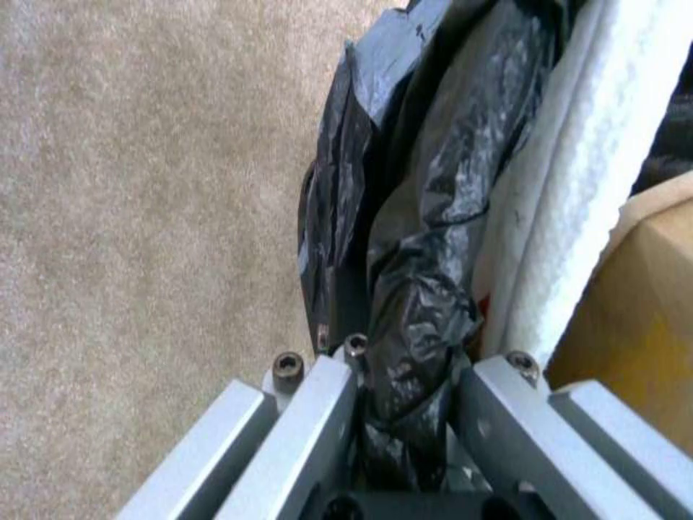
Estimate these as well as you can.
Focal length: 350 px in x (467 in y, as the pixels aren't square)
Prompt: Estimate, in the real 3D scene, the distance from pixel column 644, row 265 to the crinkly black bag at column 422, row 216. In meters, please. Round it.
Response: 0.08 m

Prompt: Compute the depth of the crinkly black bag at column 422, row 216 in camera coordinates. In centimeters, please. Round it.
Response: 8 cm

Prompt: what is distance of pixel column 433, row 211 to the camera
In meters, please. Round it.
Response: 0.08 m

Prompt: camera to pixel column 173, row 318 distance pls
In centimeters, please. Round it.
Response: 35 cm

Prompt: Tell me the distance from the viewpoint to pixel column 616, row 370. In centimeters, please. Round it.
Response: 12 cm

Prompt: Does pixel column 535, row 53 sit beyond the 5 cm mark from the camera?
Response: yes

